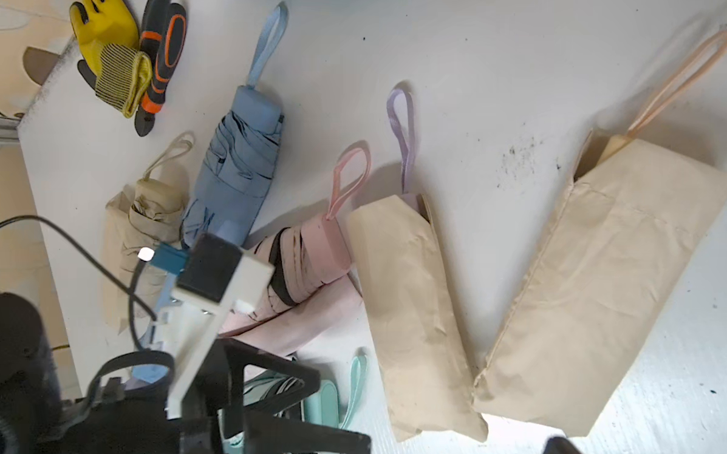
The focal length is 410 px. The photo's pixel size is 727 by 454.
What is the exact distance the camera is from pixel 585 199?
0.706ft

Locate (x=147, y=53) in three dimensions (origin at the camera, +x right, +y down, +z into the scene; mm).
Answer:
(-248, -187, 479)

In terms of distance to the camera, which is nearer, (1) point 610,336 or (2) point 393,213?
(1) point 610,336

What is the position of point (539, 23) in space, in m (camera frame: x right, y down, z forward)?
(0.110, -0.118, 0.256)

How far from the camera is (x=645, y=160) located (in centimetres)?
20.0

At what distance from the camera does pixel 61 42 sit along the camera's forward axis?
655mm

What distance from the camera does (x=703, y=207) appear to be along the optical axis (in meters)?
0.19

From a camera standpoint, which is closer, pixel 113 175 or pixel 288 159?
pixel 288 159

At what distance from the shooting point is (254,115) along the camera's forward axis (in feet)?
1.22

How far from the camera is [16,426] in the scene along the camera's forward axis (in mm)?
186

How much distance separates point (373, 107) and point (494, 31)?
10.1 cm

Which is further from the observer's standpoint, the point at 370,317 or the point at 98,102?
the point at 98,102

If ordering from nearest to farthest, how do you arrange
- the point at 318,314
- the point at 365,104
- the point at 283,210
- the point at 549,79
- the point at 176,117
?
the point at 549,79
the point at 365,104
the point at 318,314
the point at 283,210
the point at 176,117

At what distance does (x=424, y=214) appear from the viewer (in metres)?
0.30

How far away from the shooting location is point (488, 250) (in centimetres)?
28.6

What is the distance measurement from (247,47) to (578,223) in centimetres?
33.4

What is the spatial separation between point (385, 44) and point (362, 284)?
0.566ft

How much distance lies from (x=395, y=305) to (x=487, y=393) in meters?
0.08

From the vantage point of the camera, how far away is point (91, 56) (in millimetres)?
510

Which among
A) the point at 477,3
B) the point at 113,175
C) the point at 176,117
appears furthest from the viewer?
the point at 113,175

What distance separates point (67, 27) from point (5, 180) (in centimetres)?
34.8

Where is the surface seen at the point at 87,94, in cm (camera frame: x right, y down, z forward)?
(-40.8, -18.3, 61.5)

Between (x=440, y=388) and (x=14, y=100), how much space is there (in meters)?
0.88
